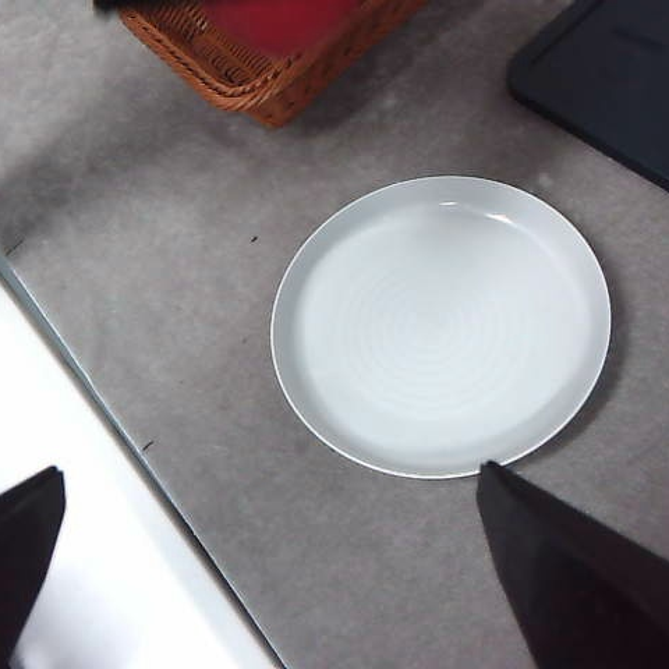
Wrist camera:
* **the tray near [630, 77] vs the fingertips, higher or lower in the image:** Higher.
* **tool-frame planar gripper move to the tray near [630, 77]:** 22.0 cm right; 7.8 cm up.
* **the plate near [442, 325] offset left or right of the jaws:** 10.0 cm right.
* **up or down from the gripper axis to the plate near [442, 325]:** Down.
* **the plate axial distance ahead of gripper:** 24.0 cm.
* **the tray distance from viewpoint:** 38.7 cm.
